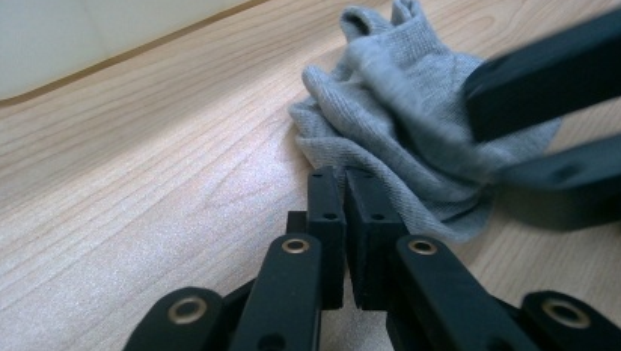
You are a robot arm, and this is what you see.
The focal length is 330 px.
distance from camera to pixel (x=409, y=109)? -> 9.1 cm
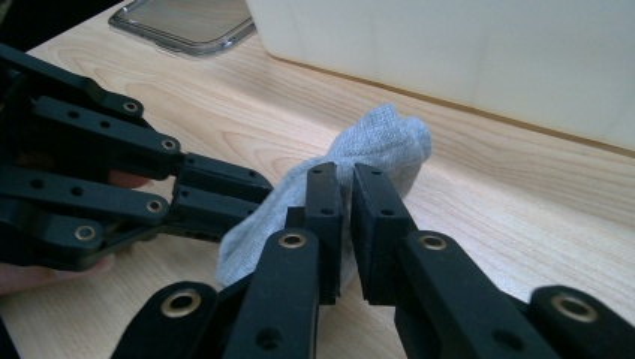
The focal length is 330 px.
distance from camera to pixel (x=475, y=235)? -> 13.4 cm
